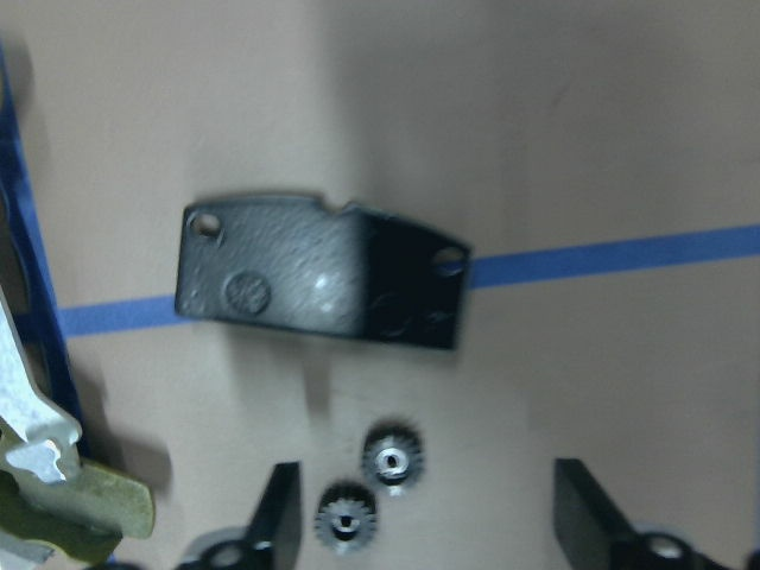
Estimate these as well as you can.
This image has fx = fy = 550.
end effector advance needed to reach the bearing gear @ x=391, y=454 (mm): 28
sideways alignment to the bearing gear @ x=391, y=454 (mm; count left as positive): 10
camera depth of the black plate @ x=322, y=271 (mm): 167
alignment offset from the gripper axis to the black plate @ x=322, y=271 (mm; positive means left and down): [31, -61]
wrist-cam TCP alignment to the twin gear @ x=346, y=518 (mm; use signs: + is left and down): [26, 26]
